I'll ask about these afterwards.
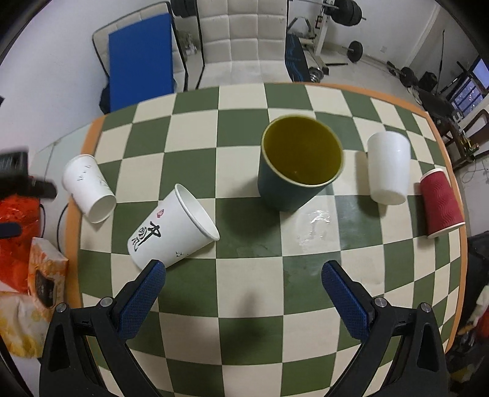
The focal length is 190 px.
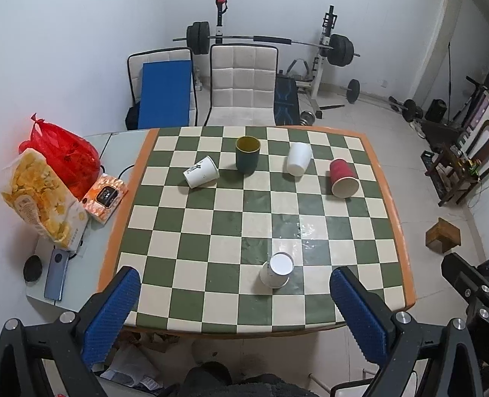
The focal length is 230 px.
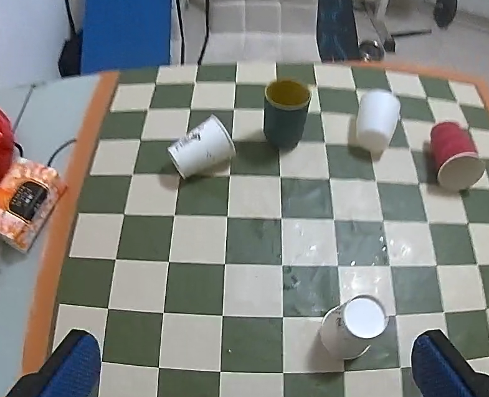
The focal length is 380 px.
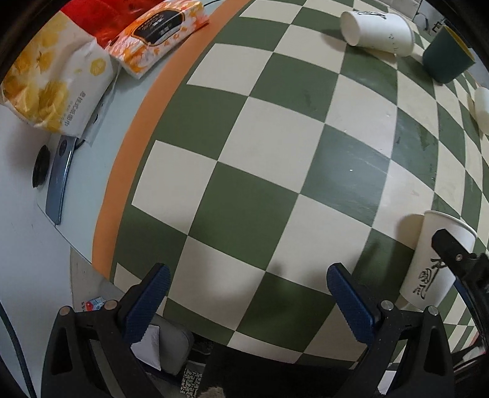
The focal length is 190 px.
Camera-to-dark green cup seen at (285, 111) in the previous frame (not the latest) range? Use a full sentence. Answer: The depth of the dark green cup seen at (285, 111) in the previous frame (not the latest) is 57.0 cm.
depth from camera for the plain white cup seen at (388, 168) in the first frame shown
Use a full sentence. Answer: Measured from the camera, the plain white cup seen at (388, 168) in the first frame shown is 19.1 cm away.
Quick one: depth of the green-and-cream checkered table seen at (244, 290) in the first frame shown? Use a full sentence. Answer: From where the picture was taken, the green-and-cream checkered table seen at (244, 290) in the first frame shown is about 21.5 cm away.
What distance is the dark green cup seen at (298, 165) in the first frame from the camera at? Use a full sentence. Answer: The z-distance from the camera to the dark green cup seen at (298, 165) in the first frame is 21.4 cm.
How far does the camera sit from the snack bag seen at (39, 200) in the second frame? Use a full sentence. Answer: The z-distance from the camera to the snack bag seen at (39, 200) in the second frame is 39.8 cm.
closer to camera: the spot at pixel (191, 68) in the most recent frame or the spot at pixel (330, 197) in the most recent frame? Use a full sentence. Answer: For the spot at pixel (191, 68) in the most recent frame versus the spot at pixel (330, 197) in the most recent frame, closer to the camera is the spot at pixel (330, 197) in the most recent frame.
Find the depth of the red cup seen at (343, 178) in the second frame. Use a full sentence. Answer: Relative to the camera, the red cup seen at (343, 178) in the second frame sits at a depth of 64.7 cm.
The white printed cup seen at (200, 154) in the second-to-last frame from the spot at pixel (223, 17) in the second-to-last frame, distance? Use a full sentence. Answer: The distance separating the white printed cup seen at (200, 154) in the second-to-last frame and the spot at pixel (223, 17) in the second-to-last frame is roughly 94.4 cm.
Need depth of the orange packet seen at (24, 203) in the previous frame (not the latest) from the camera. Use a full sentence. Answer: The orange packet seen at (24, 203) in the previous frame (not the latest) appears at a camera distance of 53.5 cm.
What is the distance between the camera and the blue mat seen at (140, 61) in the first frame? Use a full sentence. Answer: The blue mat seen at (140, 61) in the first frame appears at a camera distance of 51.6 cm.
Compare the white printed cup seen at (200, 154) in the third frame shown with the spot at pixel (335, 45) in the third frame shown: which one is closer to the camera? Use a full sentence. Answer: Of the white printed cup seen at (200, 154) in the third frame shown and the spot at pixel (335, 45) in the third frame shown, the camera is closer to the white printed cup seen at (200, 154) in the third frame shown.
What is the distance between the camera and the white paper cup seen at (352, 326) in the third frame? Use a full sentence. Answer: The estimated depth of the white paper cup seen at (352, 326) in the third frame from the camera is 40.7 cm.
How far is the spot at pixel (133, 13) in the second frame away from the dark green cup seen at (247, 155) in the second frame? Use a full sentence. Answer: Between the spot at pixel (133, 13) in the second frame and the dark green cup seen at (247, 155) in the second frame, the distance is 131.5 cm.
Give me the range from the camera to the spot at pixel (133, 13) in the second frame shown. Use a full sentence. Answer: From where the picture was taken, the spot at pixel (133, 13) in the second frame shown is about 99.6 cm away.
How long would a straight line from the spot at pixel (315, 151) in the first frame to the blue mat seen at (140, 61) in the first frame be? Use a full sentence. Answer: The straight-line distance between the spot at pixel (315, 151) in the first frame and the blue mat seen at (140, 61) in the first frame is 81.0 cm.
